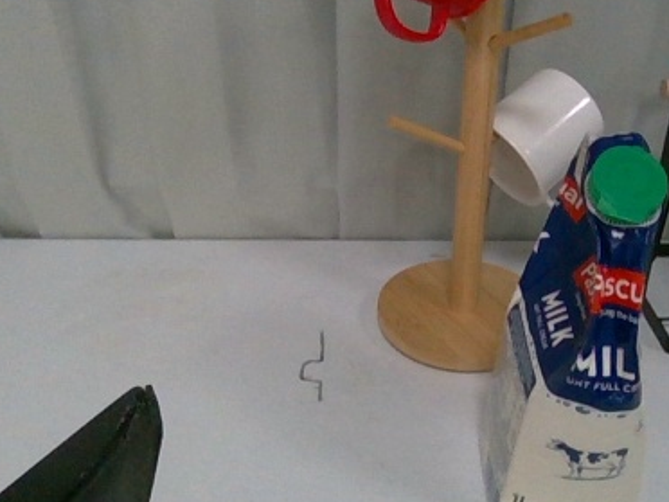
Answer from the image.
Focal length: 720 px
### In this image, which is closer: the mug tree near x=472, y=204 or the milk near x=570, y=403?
The milk

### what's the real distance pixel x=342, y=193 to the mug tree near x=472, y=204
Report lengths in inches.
5.8 inches

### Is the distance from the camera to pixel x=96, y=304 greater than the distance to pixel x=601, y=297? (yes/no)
Yes

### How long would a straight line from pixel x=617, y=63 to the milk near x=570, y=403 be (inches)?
12.1 inches

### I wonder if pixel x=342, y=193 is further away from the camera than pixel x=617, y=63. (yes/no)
Yes

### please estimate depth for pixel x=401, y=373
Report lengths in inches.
19.1 inches

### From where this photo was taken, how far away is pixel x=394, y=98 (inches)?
20.8 inches

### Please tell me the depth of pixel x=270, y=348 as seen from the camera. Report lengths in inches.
20.2 inches

